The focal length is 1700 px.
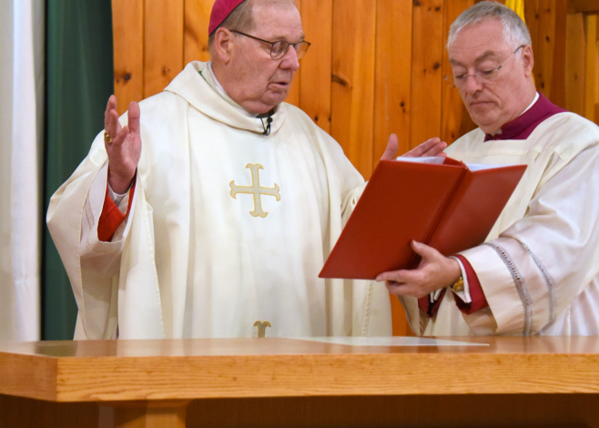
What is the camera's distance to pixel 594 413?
365 cm

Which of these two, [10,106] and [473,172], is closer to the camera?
[473,172]

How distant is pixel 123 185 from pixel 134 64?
265cm

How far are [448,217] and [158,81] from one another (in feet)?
11.3

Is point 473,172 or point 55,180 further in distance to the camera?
point 55,180

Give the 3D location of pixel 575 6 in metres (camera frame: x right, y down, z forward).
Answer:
(1.57, -1.18, 9.67)

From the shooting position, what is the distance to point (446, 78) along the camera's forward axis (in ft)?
19.6

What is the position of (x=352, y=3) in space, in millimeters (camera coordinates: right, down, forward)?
(264, -1046, 8445)

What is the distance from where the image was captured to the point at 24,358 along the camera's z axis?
2.66 m

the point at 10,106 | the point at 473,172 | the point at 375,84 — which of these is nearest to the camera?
the point at 473,172

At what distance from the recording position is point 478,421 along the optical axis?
11.5 feet

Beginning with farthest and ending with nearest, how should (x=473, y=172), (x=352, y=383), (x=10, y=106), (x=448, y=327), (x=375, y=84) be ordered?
(x=375, y=84) > (x=10, y=106) > (x=448, y=327) > (x=473, y=172) > (x=352, y=383)

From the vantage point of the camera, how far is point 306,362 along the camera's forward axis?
277cm

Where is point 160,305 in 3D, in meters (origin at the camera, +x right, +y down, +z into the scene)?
(-0.43, 0.29, 5.34)

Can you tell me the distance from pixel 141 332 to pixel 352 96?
3508 mm

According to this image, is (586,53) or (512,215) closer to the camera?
(512,215)

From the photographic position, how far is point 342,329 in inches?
239

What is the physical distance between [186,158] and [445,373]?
3.00 meters

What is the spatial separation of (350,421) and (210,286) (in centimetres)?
236

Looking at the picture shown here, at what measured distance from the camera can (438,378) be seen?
2.91m

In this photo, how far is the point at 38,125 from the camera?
23.4 feet

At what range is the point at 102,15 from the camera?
7552 mm

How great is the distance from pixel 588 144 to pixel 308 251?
1258 mm
